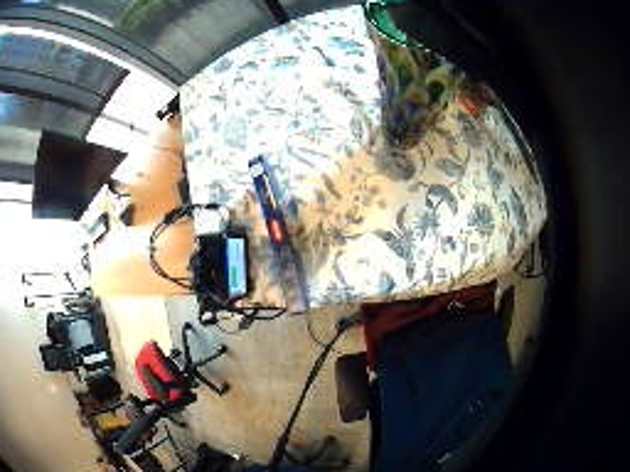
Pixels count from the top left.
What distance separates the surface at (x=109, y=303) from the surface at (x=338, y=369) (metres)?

3.48

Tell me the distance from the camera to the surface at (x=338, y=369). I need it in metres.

0.50

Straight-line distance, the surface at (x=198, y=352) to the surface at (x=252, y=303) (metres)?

1.70

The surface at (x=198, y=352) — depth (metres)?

1.41

